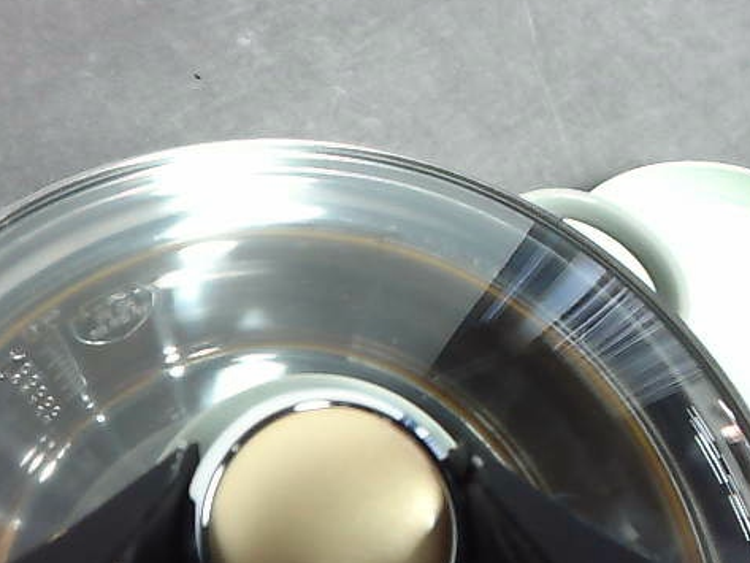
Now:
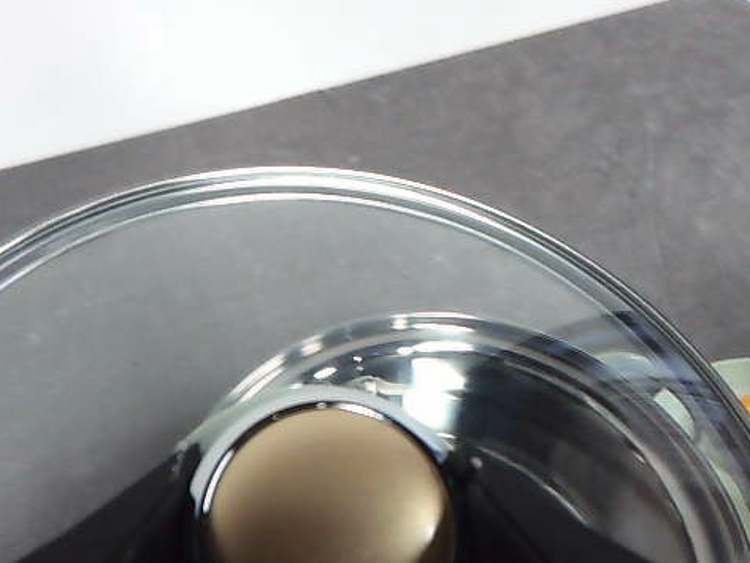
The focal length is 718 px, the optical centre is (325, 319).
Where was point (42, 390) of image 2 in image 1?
out of view
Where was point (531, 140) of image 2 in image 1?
out of view
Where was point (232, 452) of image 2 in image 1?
moved
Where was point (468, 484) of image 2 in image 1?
on the gripper
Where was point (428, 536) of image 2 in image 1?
moved
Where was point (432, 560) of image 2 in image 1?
moved
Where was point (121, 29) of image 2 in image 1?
out of view
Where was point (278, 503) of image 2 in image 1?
moved
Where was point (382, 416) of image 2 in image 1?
moved
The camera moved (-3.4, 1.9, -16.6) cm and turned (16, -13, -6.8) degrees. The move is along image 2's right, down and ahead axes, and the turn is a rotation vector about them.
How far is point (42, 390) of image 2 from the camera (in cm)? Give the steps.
Same point in image 1: out of view, so can't triangulate
Depth by eye ≈ 18.9 cm
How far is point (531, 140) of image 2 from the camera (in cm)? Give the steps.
Same point in image 1: out of view, so can't triangulate
Depth by eye ≈ 72.9 cm
